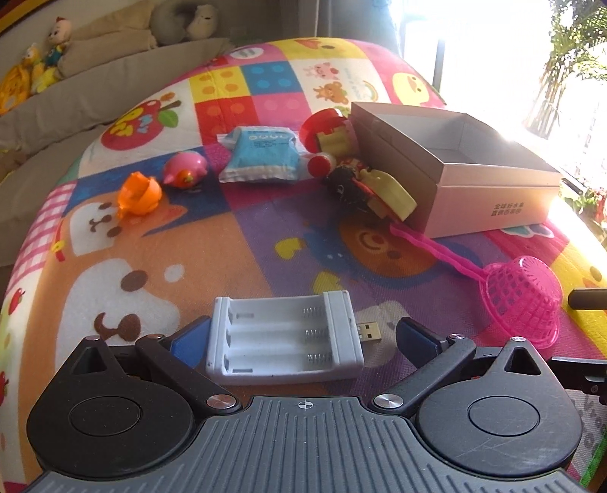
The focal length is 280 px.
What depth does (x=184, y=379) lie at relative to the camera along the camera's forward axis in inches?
2.67

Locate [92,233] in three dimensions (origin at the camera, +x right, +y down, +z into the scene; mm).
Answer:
(-209, -17, 223)

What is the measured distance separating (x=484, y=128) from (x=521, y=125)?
5.248 ft

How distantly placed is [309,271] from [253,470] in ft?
0.512

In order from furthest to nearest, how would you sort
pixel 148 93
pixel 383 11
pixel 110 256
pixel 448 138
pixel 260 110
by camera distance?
1. pixel 383 11
2. pixel 148 93
3. pixel 260 110
4. pixel 448 138
5. pixel 110 256

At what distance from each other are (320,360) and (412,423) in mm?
75

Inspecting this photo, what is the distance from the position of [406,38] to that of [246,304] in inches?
141.22

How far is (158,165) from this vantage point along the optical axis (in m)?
0.333

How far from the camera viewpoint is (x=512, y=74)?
4.826 ft

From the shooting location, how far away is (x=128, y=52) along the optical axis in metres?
0.778

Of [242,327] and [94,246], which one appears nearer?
[242,327]

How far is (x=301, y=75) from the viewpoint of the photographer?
1.564ft

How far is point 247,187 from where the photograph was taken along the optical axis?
11.12 inches

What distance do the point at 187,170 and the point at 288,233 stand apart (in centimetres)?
12.9

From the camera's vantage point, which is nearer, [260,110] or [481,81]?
[260,110]

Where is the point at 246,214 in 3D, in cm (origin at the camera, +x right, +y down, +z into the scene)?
(-5.1, -3.2, 24.5)

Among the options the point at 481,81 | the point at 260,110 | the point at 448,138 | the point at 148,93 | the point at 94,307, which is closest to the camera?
the point at 94,307

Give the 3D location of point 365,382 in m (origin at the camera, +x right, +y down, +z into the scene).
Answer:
(0.031, 0.068, 0.133)

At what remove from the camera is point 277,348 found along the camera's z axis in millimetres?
128

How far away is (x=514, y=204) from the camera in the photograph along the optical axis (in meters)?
0.216

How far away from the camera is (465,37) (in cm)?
171.9

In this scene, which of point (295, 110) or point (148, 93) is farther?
point (148, 93)

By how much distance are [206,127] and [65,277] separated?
0.306m
